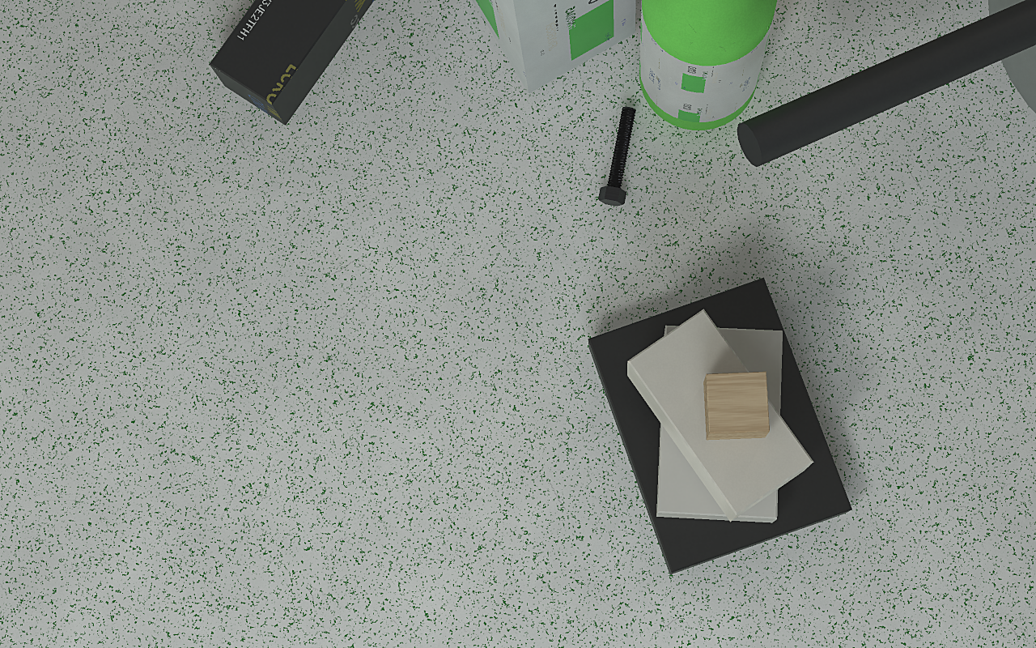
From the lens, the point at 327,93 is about ninety-four centimetres away.
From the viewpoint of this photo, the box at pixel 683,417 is seventy-nine centimetres away.
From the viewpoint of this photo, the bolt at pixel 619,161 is ninety-one centimetres away.
